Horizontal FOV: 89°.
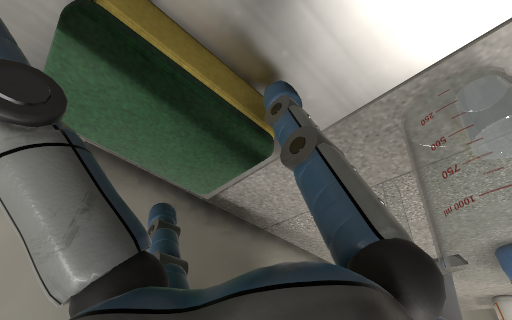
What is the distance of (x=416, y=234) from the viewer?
467 millimetres

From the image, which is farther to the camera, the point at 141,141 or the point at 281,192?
the point at 281,192

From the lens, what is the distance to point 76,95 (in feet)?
0.354

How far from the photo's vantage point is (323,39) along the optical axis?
4.49 inches

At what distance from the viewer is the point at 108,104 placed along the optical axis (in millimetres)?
110

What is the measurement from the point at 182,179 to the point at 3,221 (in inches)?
9.90

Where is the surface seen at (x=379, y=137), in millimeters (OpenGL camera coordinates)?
(140, 25, -297)

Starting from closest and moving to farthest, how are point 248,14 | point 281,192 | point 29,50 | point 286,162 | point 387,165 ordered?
point 286,162
point 248,14
point 29,50
point 387,165
point 281,192

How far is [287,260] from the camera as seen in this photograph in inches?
20.99

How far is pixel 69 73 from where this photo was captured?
10.0 cm

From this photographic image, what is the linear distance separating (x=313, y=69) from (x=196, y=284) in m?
0.356

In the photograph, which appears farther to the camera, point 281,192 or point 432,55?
point 281,192

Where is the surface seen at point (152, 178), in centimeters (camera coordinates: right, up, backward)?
(-15.9, -2.9, -40.4)

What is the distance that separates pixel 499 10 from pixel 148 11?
0.135 meters

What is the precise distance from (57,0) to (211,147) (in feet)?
0.291

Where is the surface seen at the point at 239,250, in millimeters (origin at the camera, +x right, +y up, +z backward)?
(-29, -159, -460)

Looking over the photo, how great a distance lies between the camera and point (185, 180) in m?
0.149

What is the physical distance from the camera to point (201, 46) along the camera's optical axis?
0.117 meters

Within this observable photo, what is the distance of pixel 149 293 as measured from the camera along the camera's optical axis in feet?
0.131

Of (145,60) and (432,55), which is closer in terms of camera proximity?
(145,60)

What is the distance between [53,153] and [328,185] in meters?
0.055

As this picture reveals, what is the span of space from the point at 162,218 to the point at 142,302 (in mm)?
114

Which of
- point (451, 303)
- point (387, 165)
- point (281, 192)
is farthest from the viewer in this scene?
point (451, 303)
